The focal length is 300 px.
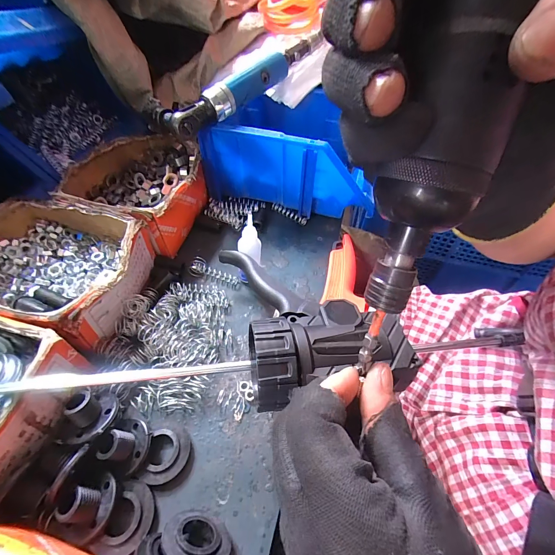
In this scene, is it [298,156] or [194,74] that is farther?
[194,74]

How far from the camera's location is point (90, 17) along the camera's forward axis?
368mm

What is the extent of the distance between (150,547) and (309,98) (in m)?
0.499

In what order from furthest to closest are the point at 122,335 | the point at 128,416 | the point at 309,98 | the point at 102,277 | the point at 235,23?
the point at 235,23
the point at 309,98
the point at 102,277
the point at 122,335
the point at 128,416

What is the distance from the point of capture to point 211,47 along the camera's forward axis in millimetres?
477

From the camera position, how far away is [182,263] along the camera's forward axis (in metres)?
0.367

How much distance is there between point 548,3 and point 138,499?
13.21 inches

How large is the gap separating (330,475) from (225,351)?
0.702 feet

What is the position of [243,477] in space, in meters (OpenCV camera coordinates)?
(-0.028, 0.162, 0.246)

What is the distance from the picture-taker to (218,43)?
1.579ft

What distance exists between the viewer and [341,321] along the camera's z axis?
0.241 meters

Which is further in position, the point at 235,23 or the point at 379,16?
the point at 235,23

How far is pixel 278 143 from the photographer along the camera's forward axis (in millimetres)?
355

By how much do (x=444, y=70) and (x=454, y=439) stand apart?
1.076 feet

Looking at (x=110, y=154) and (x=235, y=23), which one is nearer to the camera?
(x=110, y=154)

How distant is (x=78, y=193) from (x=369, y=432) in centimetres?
44.0

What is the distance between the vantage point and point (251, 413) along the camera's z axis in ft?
0.899

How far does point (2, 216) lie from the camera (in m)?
0.336

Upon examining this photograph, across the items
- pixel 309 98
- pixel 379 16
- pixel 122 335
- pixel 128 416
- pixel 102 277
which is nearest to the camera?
pixel 379 16

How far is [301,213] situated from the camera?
0.423m

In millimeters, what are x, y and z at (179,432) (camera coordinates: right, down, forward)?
(-83, 132, 258)

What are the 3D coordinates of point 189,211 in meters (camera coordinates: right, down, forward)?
(-0.112, -0.084, 0.384)

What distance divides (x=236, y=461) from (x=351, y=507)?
178 millimetres
